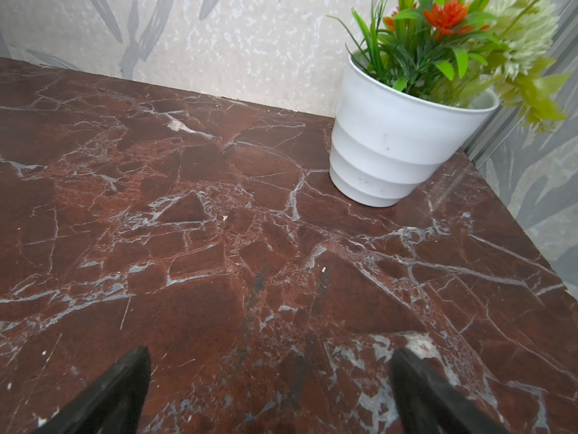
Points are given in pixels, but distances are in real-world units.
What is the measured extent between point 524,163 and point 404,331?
1.163ft

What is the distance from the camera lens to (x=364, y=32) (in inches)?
8.28

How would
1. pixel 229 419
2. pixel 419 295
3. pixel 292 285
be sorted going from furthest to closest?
pixel 419 295 > pixel 292 285 > pixel 229 419

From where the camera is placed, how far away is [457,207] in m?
0.318

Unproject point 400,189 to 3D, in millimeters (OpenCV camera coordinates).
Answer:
(111, -25, 258)

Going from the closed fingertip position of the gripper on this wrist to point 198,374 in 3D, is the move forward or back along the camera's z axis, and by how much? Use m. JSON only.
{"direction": "forward", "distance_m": 0.054}

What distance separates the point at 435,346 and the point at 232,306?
156 mm

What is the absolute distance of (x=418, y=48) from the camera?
0.663ft

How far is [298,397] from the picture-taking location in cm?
15.3

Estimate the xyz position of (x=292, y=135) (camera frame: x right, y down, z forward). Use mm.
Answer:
(3, -108, 352)

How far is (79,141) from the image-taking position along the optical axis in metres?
0.257

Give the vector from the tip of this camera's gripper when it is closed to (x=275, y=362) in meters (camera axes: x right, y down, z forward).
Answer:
(0.000, 0.040, 0.068)

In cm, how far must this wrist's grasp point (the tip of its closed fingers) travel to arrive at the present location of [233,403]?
7.6

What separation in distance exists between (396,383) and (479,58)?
20.2 centimetres

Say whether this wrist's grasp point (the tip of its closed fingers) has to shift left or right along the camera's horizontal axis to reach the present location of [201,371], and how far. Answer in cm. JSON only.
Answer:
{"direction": "left", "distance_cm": 4.6}

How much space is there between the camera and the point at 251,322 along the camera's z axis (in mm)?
175

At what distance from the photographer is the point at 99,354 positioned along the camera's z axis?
14.1cm

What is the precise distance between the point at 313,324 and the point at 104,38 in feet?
1.595

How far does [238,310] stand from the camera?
6.99 inches

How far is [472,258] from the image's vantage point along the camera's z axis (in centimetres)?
26.6

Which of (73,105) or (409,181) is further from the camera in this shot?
(73,105)

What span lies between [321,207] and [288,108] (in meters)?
0.231

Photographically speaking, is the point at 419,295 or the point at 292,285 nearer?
the point at 292,285

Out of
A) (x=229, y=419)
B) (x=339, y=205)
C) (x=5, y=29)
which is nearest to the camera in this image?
(x=229, y=419)

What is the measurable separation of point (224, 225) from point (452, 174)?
1.077ft

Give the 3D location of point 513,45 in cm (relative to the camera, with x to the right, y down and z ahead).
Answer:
(17.2, -12.4, 20.7)

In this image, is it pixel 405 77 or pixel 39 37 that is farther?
pixel 39 37
